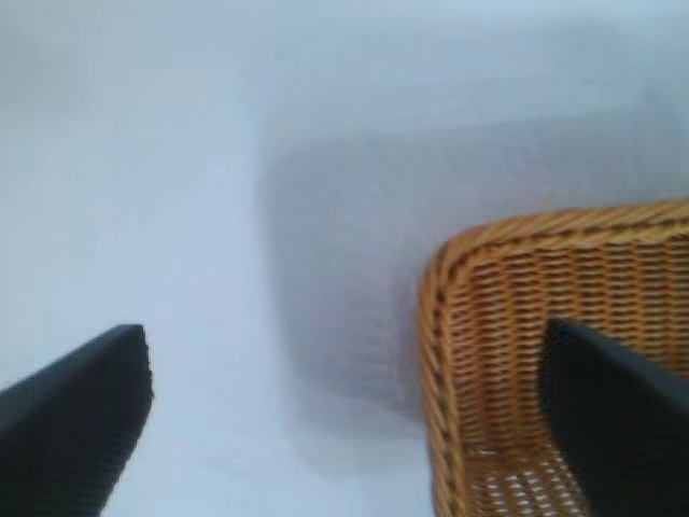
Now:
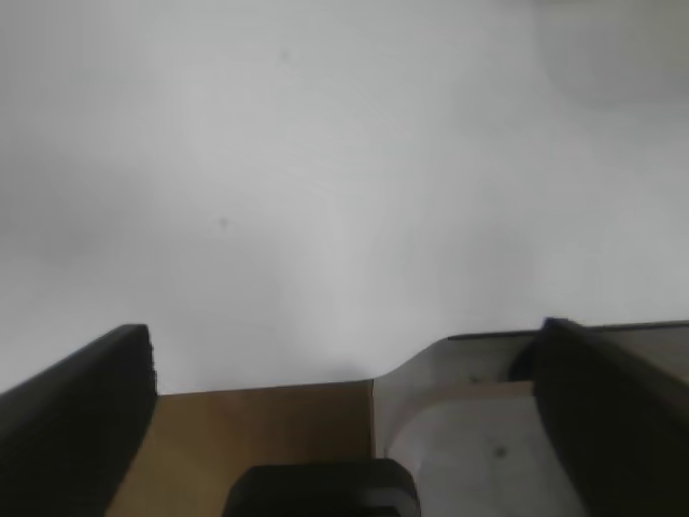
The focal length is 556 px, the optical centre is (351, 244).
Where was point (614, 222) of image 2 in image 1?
out of view
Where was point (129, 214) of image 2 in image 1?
out of view
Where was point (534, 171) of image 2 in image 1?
out of view
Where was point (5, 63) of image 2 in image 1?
out of view
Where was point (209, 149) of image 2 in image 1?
out of view
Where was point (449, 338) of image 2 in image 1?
out of view
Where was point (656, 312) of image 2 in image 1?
out of view
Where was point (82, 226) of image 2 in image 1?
out of view
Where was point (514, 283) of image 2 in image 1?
out of view
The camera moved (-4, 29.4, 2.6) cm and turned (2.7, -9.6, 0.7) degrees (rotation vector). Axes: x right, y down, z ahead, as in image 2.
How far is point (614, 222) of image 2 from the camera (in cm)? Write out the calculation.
Same point in image 1: out of view, so can't triangulate
Depth by eye ≈ 30.8 cm
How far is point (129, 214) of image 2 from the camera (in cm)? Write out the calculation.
Same point in image 1: out of view, so can't triangulate
Depth by eye ≈ 29.6 cm
